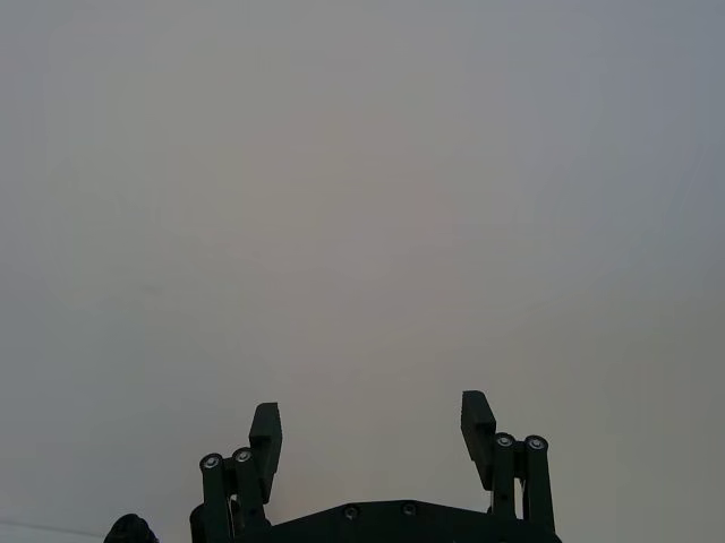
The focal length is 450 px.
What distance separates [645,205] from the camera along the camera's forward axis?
0.380m

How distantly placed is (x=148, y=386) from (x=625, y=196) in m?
0.551

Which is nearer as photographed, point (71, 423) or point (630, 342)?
point (630, 342)

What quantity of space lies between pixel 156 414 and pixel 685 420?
22.43 inches

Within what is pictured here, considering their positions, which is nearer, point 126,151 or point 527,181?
point 527,181

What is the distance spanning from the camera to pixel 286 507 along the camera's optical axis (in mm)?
532

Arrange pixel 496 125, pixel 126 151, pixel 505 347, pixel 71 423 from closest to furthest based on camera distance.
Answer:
pixel 496 125 → pixel 505 347 → pixel 126 151 → pixel 71 423

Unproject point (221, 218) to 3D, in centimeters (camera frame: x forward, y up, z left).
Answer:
(47.8, 5.7, 14.7)

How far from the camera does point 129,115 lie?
0.478m

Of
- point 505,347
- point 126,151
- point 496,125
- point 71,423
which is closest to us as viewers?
point 496,125

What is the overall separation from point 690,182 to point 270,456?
0.402 meters

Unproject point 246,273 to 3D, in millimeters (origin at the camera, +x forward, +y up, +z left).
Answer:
(484, -1, 122)

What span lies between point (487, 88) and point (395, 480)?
1.355 ft

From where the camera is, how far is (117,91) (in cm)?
47.5

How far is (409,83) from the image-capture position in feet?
1.327

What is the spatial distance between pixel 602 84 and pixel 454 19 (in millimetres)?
135

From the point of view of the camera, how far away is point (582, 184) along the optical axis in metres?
0.389

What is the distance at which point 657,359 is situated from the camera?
0.405 meters

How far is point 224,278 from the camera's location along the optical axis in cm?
49.2

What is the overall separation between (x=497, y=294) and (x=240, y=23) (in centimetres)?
36.1

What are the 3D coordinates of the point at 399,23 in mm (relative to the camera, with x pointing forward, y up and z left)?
(394, 222, -36)

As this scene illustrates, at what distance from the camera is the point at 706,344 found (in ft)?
1.288
